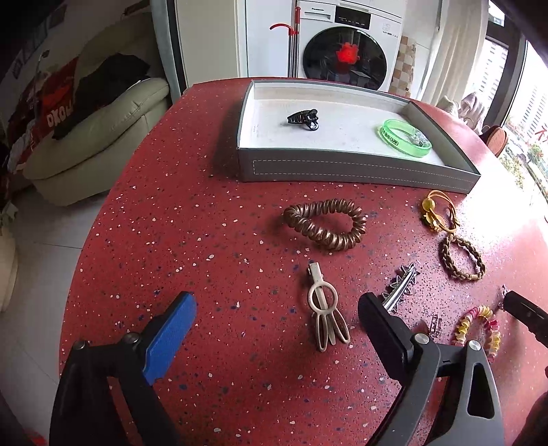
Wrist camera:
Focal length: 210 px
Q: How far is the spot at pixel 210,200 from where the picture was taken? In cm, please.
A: 17.5 centimetres
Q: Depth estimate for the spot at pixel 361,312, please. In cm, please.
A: 10.7 centimetres
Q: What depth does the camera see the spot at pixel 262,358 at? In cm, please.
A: 11.0 centimetres
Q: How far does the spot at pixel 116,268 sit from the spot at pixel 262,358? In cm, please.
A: 13.8 centimetres
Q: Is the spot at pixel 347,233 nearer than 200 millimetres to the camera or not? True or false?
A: true
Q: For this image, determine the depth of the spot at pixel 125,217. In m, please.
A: 0.169 metres
